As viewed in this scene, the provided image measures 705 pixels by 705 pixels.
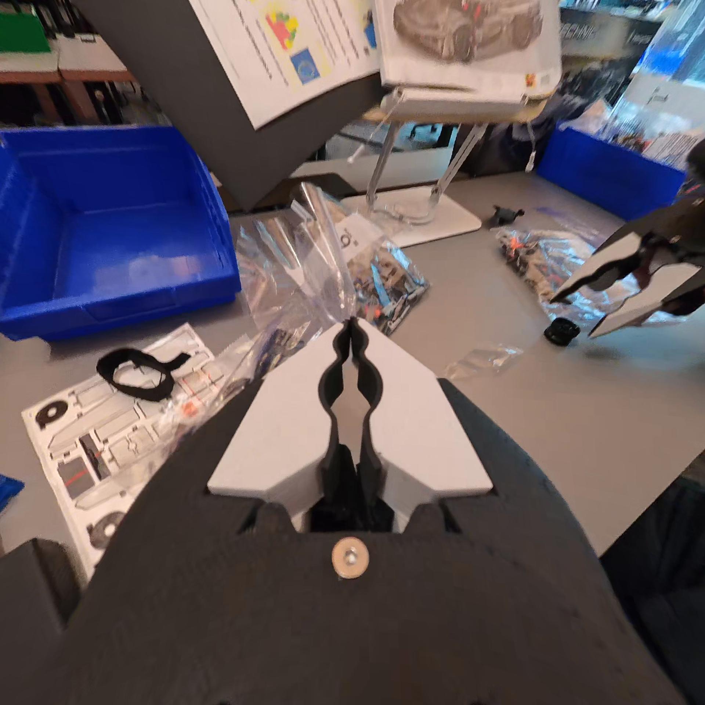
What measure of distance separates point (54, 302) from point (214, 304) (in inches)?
5.29

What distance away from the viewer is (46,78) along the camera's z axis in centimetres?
105.4

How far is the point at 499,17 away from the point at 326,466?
0.59 meters

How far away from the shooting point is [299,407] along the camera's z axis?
8.4 centimetres

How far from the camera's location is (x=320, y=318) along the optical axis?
0.17m

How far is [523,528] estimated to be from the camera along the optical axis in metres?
0.06

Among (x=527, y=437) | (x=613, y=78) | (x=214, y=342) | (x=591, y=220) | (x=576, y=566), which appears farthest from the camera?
(x=613, y=78)

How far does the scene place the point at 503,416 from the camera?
0.30 meters

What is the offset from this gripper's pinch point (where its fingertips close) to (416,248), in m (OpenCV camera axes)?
(0.102, -0.151, 0.321)

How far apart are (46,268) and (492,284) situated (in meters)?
0.56

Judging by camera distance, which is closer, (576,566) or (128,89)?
(576,566)

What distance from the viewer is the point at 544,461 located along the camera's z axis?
0.27 meters

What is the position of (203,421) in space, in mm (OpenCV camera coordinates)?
(-132, 61, 263)

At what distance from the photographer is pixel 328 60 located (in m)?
0.33

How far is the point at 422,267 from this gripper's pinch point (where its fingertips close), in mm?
328

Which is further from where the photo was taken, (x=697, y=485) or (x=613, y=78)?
(x=613, y=78)

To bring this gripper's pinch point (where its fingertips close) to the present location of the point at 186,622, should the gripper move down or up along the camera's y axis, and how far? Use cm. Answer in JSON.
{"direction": "down", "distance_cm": 5.4}

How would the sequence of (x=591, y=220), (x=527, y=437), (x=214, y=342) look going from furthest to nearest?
(x=591, y=220) → (x=214, y=342) → (x=527, y=437)

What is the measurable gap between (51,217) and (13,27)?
5.036 feet

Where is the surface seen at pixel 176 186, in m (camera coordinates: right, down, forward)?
(-0.280, -0.263, 0.469)

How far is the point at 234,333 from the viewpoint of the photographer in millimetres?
330

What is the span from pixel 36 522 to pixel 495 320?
0.47 m

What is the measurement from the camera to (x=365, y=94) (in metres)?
0.35

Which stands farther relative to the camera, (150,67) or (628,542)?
(628,542)

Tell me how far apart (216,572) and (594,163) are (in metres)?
0.88

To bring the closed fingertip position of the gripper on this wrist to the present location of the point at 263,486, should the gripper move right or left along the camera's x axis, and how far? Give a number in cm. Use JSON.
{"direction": "left", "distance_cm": 1.9}

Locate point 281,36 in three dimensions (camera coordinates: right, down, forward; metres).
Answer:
(-0.078, -0.343, 0.322)
